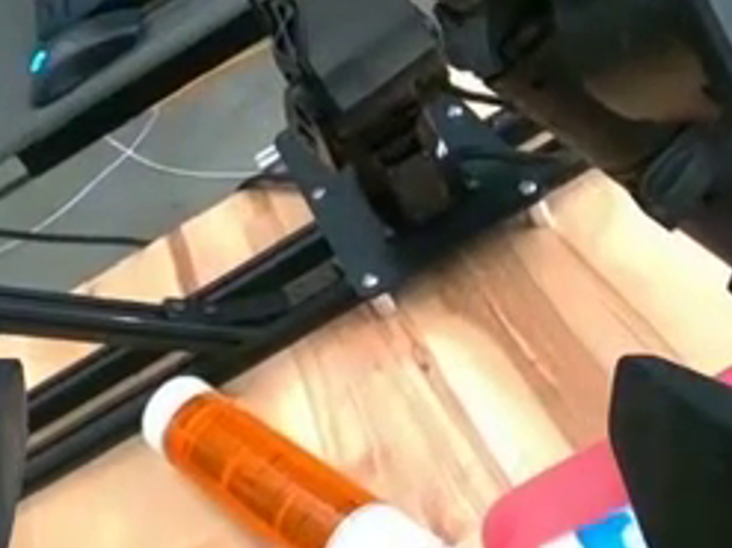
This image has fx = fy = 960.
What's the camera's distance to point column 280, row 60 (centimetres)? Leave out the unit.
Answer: 51.4
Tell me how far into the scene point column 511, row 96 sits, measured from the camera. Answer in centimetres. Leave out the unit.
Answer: 27.9
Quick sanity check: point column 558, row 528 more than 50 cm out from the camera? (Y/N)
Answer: N.
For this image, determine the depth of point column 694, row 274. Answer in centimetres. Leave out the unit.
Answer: 50.7
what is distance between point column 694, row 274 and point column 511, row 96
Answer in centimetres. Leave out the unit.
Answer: 26.4
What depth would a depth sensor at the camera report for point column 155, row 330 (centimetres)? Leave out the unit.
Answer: 57.8
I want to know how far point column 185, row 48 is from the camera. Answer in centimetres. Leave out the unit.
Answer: 89.1
